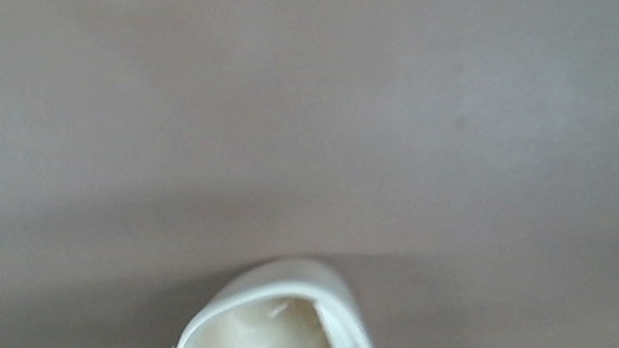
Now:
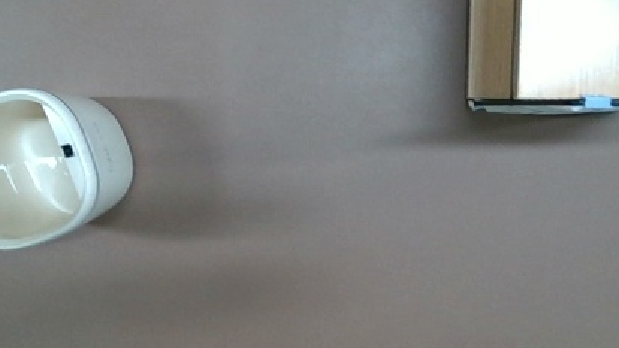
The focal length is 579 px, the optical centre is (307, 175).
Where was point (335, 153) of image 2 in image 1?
[604, 311]
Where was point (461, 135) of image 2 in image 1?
out of view
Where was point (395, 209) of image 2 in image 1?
out of view
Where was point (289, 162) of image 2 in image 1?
[548, 323]
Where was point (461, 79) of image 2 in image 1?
out of view
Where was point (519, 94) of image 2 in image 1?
out of view
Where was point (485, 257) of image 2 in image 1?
out of view
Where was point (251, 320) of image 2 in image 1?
out of view
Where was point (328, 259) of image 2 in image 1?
out of view
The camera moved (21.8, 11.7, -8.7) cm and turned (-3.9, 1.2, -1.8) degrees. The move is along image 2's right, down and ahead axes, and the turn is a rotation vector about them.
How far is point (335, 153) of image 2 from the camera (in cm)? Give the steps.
Same point in image 1: (604, 311)
Lens distortion: small
With the camera's turn undone = (604, 311) rotated by (3.9, -1.2, 1.8) degrees = (581, 278)
Disparity in x = 581 - 335 = 246 px
Pixels from centre = 581 - 307 = 274 px
Depth = (focal length * move right - pixels from centre * move ahead) / disparity = (579 * 21.8 - 274 * (-8.7)) / 246 = (12622.2 - (-2383.8)) / 246 = 15006 / 246 = 61.0 cm
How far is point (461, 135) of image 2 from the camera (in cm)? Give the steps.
Same point in image 1: out of view, so can't triangulate
Estimated depth ≈ 59.7 cm
